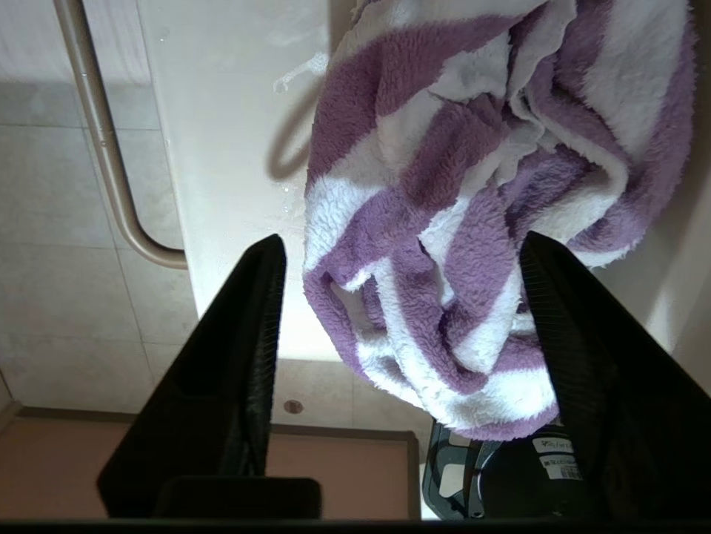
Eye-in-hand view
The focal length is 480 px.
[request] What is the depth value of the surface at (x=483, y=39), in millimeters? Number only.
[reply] 164
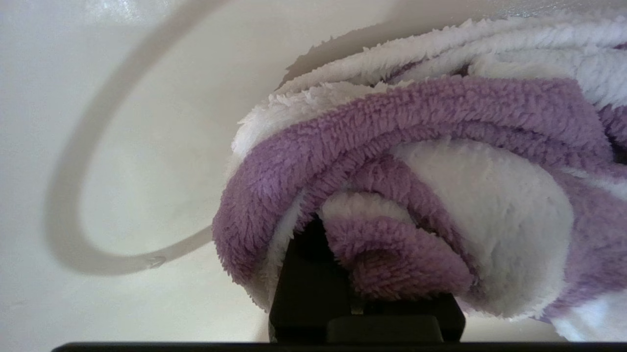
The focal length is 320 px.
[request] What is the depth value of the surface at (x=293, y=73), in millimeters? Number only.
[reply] 110
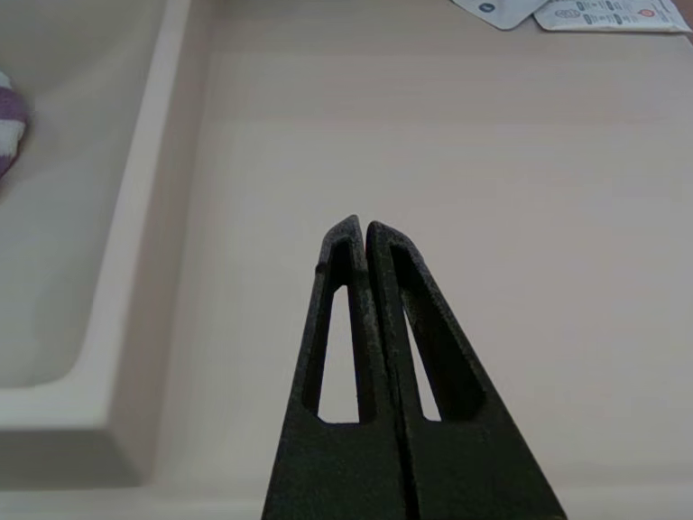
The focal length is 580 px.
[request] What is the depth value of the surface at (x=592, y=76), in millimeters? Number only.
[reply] 421
